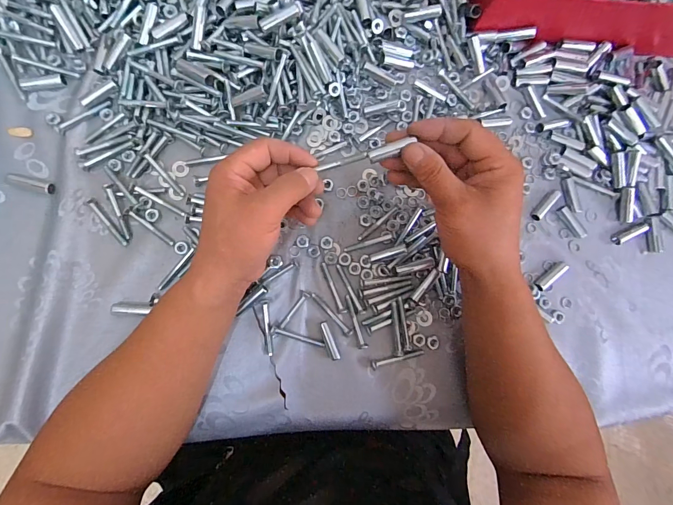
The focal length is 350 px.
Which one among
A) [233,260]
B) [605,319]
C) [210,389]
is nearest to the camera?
[233,260]

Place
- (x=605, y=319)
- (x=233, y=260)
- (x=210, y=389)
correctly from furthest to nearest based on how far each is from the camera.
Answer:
(x=605, y=319) → (x=210, y=389) → (x=233, y=260)

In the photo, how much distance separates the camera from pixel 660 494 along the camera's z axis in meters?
1.208

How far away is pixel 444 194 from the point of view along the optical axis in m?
0.265

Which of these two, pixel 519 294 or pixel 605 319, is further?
pixel 605 319

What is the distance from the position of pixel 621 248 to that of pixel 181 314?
46.1cm

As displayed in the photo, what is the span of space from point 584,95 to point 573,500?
396mm

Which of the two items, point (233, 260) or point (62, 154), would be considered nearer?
point (233, 260)

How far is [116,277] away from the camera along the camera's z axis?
0.346 meters

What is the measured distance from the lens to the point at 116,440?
0.854ft

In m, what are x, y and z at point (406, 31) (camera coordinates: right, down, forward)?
(0.076, -0.242, 0.386)

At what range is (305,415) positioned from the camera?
35.6cm

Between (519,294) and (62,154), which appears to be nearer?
(519,294)

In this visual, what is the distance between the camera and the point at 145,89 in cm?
35.5

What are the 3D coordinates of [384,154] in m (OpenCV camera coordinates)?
(0.038, -0.077, 0.277)

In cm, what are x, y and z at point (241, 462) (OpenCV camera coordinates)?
(-11.5, 25.4, 42.6)

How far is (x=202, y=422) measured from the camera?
343 millimetres

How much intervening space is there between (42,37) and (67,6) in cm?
4.2

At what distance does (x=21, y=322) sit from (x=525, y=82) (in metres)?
0.573

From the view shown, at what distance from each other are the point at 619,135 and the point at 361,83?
0.294m

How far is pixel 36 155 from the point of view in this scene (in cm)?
34.9

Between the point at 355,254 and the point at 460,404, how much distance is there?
190 millimetres

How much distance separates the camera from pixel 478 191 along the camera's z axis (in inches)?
10.34
